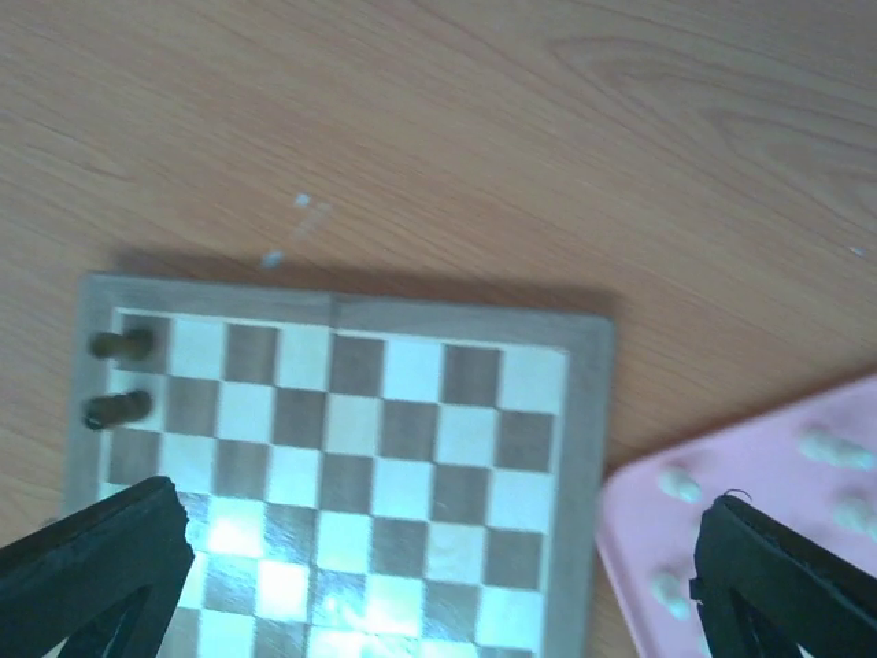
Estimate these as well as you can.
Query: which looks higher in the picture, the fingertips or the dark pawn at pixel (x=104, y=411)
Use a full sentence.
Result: The dark pawn at pixel (x=104, y=411) is higher in the picture.
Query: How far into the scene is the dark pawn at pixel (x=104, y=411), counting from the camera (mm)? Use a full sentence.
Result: Seen from the camera, the dark pawn at pixel (x=104, y=411) lies at a depth of 251 mm.
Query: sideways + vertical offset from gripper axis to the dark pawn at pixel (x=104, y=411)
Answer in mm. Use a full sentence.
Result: Aligning the claw with the dark pawn at pixel (x=104, y=411) in the gripper's frame takes 162 mm left and 73 mm down.
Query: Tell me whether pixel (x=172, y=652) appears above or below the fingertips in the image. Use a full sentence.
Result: In the image, pixel (x=172, y=652) is below the fingertips.
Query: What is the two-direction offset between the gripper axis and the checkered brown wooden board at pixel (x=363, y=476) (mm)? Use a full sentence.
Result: The alignment correction needed for the checkered brown wooden board at pixel (x=363, y=476) in the end effector's frame is 43 mm left and 118 mm down.
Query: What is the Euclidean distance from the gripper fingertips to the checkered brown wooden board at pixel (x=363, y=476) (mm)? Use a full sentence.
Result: The distance separating the checkered brown wooden board from the fingertips is 191 mm.
